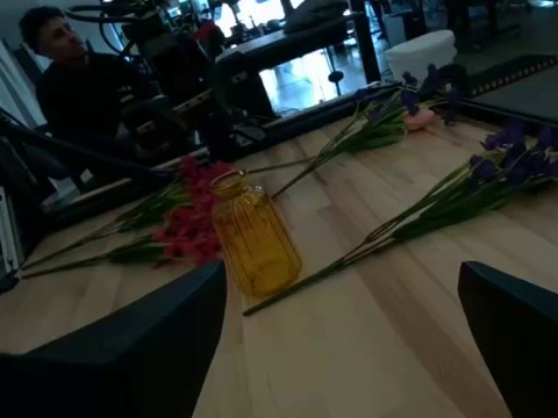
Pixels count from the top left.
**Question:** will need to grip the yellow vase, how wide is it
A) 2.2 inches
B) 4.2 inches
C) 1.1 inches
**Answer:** A

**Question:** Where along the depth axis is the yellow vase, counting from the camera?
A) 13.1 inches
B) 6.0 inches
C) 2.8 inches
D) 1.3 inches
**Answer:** A

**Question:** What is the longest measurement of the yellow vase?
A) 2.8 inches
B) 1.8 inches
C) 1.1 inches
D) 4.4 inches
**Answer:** D

